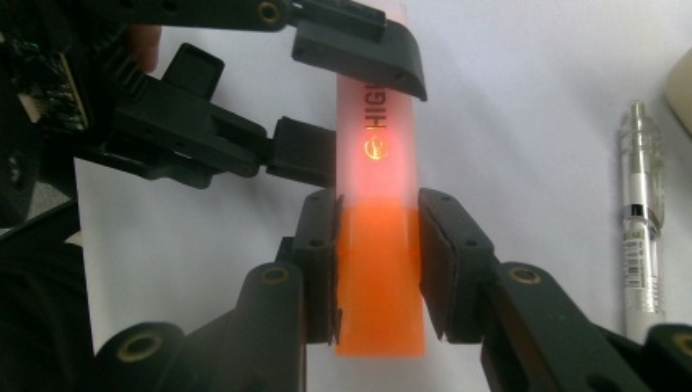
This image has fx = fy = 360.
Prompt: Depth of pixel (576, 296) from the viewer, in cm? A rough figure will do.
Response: ~15 cm

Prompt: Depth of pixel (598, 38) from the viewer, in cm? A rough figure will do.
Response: ~19 cm

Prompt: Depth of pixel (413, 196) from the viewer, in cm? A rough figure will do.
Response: ~9 cm

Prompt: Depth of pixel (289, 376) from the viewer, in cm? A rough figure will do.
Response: ~5 cm

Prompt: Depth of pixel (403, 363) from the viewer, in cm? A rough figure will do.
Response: ~15 cm

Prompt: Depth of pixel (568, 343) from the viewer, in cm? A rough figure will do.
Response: ~5 cm

